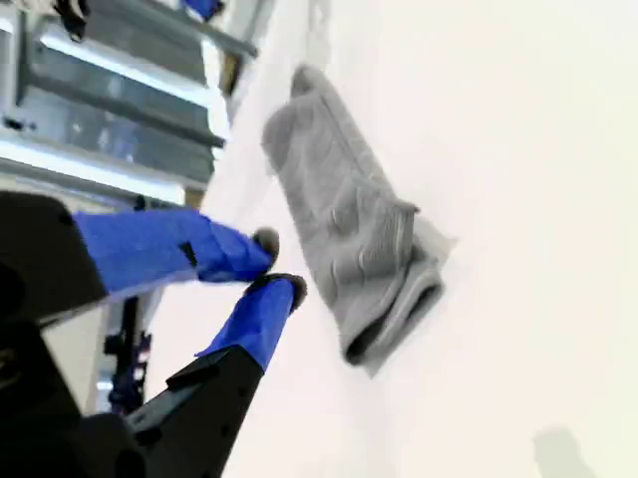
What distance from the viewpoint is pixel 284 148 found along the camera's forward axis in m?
0.511

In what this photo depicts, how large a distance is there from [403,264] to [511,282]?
0.079 m

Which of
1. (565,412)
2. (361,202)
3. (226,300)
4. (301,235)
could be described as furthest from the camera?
(226,300)

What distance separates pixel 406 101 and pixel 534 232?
0.157m

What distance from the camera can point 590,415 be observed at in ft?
0.600

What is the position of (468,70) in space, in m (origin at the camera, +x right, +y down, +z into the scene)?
(0.092, -0.106, 0.285)

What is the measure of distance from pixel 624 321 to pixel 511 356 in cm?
5.5

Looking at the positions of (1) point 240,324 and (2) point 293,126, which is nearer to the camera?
(1) point 240,324

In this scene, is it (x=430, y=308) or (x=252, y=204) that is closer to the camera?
(x=430, y=308)

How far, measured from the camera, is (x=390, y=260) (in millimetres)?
302

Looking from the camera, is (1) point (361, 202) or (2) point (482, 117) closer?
(2) point (482, 117)

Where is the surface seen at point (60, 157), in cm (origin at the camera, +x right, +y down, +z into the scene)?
(-122.7, -37.6, 211.8)

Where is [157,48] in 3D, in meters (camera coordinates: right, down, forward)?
(-0.968, -1.113, 2.650)

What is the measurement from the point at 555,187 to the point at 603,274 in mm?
48

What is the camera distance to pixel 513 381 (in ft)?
0.711

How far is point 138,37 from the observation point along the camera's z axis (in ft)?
8.553

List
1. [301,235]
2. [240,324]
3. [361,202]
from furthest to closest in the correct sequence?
[301,235], [361,202], [240,324]

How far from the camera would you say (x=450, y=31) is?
30.7 cm

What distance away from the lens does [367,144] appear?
37.2 centimetres

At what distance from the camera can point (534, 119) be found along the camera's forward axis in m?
0.236

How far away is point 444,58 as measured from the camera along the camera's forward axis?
30.8 cm

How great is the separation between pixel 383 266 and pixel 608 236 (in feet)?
0.463

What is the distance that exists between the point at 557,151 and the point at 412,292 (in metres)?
0.113
